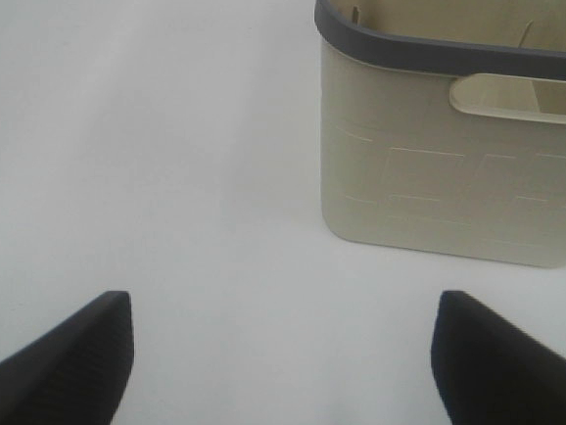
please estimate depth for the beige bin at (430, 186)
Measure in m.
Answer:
0.337 metres
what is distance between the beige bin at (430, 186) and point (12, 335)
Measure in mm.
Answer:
323 millimetres
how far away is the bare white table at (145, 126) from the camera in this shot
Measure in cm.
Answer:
51.2 centimetres
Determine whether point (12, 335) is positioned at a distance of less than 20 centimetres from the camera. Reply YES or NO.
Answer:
NO
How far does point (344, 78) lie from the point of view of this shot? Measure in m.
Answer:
0.277 metres
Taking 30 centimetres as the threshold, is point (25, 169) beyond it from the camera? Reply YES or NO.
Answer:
YES
